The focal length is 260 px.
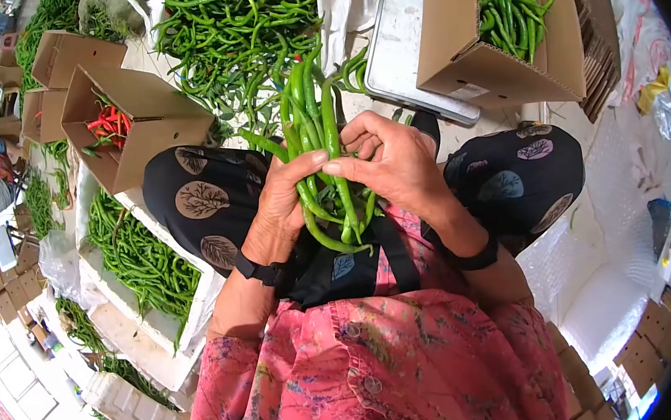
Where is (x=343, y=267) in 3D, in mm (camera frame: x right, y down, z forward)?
(11, 79, 350)

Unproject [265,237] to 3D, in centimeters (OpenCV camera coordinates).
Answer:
(-8.5, 3.4, 30.7)

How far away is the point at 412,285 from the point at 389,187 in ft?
0.479

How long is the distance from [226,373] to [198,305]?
413 millimetres

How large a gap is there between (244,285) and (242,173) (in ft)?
0.513

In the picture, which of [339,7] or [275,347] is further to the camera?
[339,7]

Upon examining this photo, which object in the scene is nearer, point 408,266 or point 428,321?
point 428,321

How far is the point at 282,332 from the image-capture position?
27.1 centimetres

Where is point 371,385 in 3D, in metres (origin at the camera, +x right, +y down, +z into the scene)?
(0.029, 0.130, 0.157)

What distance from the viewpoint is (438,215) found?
8.86 inches

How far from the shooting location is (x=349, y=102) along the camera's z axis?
618mm

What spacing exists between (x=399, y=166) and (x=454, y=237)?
89 millimetres

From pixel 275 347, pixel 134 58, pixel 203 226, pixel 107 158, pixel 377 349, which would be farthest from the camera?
pixel 134 58

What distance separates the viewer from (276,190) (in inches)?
10.75

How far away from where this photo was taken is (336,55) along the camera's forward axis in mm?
548

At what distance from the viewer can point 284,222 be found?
304 millimetres

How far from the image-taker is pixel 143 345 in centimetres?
86.7

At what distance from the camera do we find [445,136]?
0.620m

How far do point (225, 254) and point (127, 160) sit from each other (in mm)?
311

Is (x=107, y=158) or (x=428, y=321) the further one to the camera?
(x=107, y=158)

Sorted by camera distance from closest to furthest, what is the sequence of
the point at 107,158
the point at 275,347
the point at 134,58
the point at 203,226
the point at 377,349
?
1. the point at 377,349
2. the point at 275,347
3. the point at 203,226
4. the point at 107,158
5. the point at 134,58

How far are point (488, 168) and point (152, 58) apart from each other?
3.385 ft

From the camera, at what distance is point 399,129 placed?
0.741 ft
